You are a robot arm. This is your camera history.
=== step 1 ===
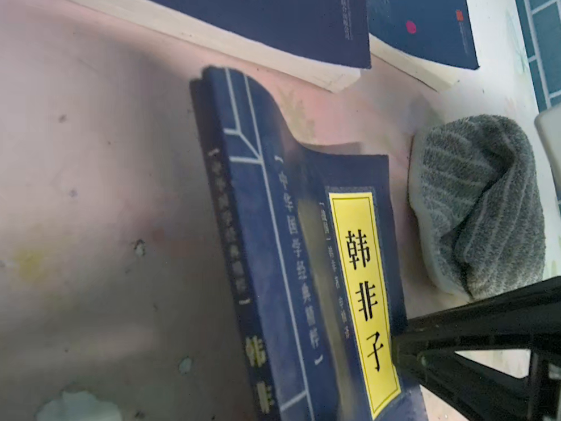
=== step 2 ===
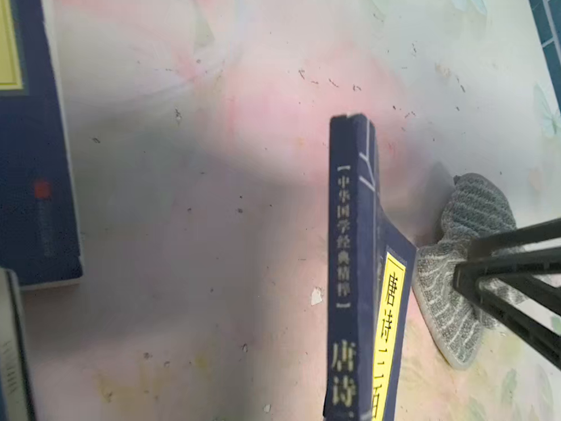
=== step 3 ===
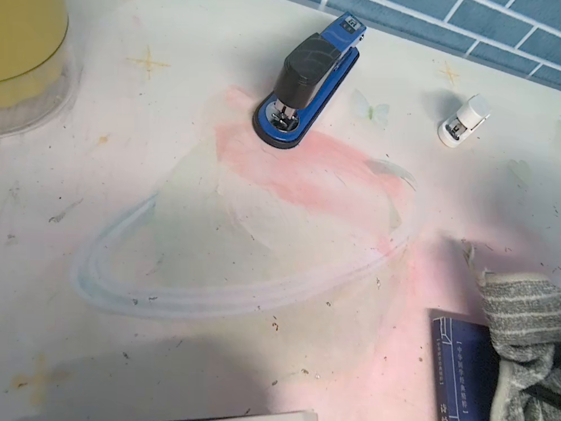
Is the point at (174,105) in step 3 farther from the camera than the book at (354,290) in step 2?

yes

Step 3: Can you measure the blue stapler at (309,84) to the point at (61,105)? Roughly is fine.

159 mm

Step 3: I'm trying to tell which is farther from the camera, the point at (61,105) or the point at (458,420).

the point at (61,105)

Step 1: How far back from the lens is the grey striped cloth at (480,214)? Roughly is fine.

223 mm

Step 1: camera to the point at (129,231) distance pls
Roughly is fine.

115 mm

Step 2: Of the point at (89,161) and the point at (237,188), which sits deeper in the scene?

the point at (237,188)

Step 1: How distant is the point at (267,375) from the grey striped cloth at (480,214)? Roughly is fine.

195 mm

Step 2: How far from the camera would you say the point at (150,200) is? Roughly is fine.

218 mm

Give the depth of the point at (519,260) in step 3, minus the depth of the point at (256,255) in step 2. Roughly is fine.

97 mm

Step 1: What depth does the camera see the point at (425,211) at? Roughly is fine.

214 mm

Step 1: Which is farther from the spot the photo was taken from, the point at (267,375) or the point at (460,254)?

the point at (460,254)

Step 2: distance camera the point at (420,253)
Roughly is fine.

300 mm

